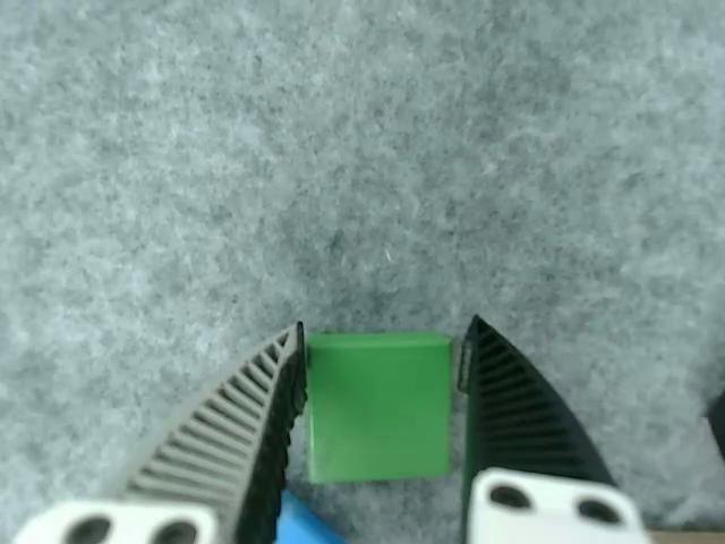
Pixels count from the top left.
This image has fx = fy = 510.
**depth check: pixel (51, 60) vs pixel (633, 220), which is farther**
Looks like pixel (633, 220).

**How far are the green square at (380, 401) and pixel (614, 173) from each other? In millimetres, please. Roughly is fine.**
It's about 87 mm.

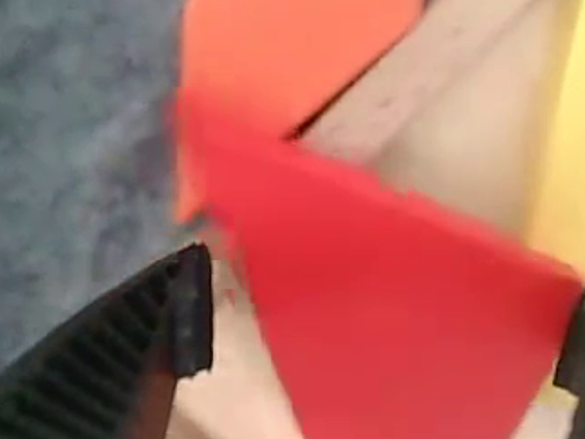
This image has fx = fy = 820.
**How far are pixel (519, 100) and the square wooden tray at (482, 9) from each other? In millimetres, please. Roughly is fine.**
It's about 18 mm.

